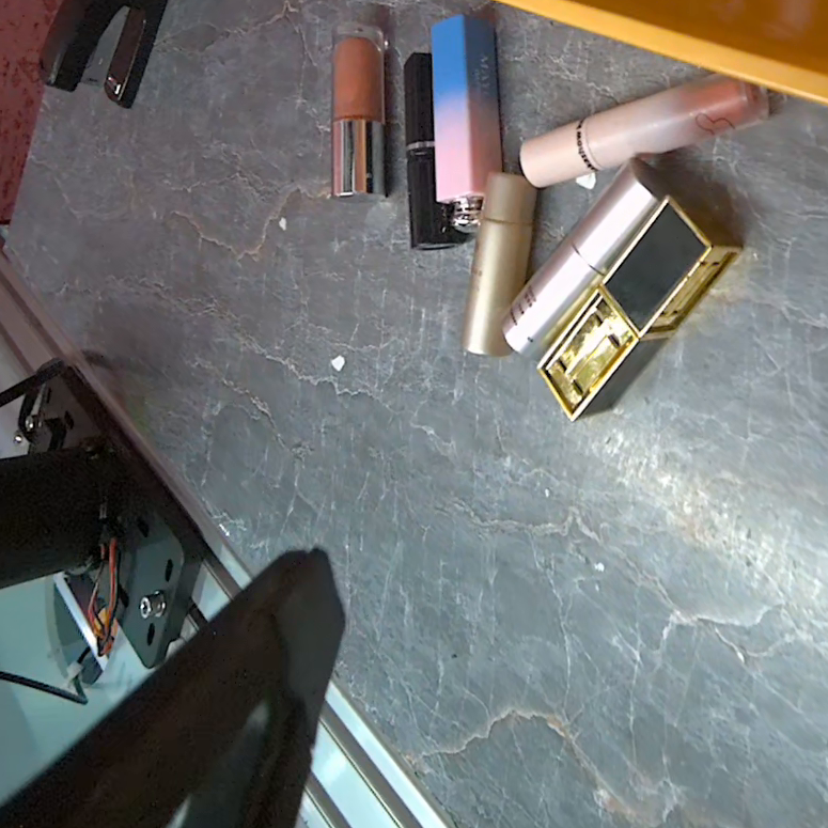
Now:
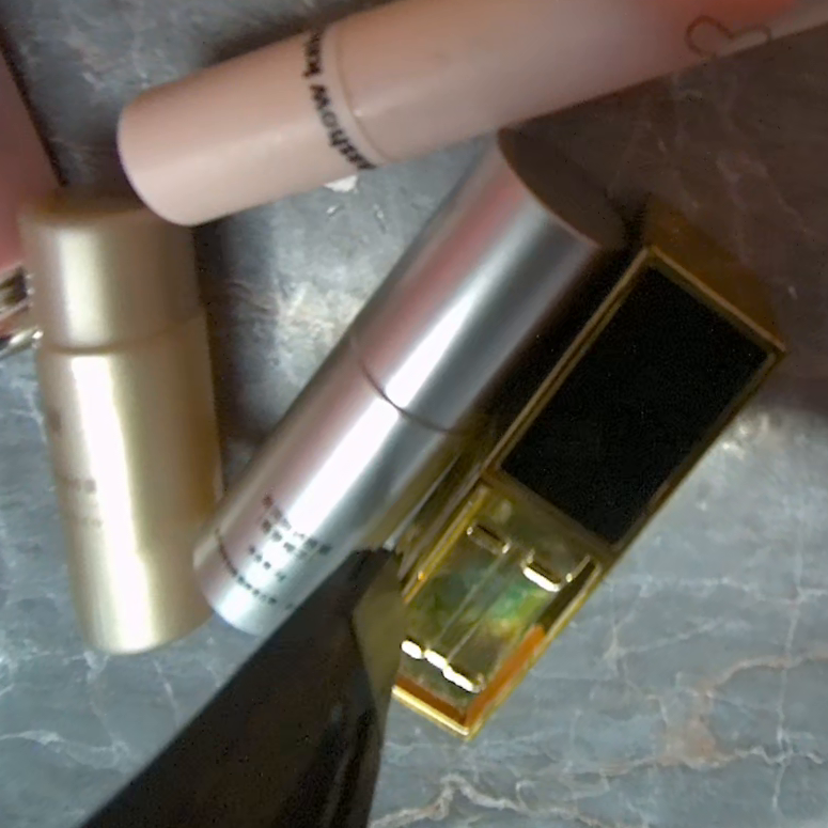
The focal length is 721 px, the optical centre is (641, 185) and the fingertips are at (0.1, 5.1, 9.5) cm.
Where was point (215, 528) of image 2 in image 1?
[512, 306]
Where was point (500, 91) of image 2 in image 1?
[636, 143]
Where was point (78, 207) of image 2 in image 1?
[505, 172]
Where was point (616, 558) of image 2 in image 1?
[652, 356]
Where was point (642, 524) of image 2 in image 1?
[660, 331]
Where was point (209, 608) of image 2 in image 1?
[502, 352]
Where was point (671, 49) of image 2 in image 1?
[697, 132]
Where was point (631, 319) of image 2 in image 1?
[660, 226]
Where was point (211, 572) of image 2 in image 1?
[506, 322]
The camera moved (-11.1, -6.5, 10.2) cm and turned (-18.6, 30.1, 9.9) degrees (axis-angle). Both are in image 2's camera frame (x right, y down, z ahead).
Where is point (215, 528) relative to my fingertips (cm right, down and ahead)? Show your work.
Match in image 1: (512, 306)
Lens distortion: small
With the camera's turn undone = (512, 306) rotated by (18.6, -30.1, -9.9) degrees = (43, 132)
Disparity in y = 132 - 528 = -396 px
Pixels from centre = 132 - 185 = -53 px
Depth = (focal length × move down - pixels from centre × move ahead) / disparity = (721 × (-6.5) - (-53) × 10.2) / (-396) = (-4686.5 - (-540.6)) / (-396) = -4145.9 / (-396) = 10.5 cm
Right of the camera ≈ -6.2 cm
Down from the camera ≈ 4.7 cm
Offset = (right, down, depth) - fingertips = (-6.2, 4.7, 10.5) - (0.1, 5.1, 9.5) = (-6.3, -0.4, 1.0) cm
Would closing now pinch that exact spot? no
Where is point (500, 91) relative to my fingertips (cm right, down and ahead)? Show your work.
Match in image 1: (636, 143)
Lens distortion: small
With the camera's turn undone = (636, 143) rotated by (18.6, -30.1, -9.9) degrees = (161, -99)
Disparity in x = 161 - 500 = -339 px
Pixels from centre = 161 - 641 = -480 px
Depth = (focal length × move right - pixels from centre × move ahead) / disparity = (721 × (-11.1) - (-480) × 10.2) / (-339) = (-8003.1 - (-4896)) / (-339) = -3107.1 / (-339) = 9.2 cm
Right of the camera = (x - centre x) × depth / focal length = (500 - 641) × 9.2 / 721 = -1.8 cm
Down from the camera = (y - centre y) × depth / focal length = (91 - 185) × 9.2 / 721 = -1.2 cm
Offset = (right, down, depth) - fingertips = (-1.8, -1.2, 9.2) - (0.1, 5.1, 9.5) = (-1.9, -6.3, -0.3) cm
Would closing now pinch that exact spot? no
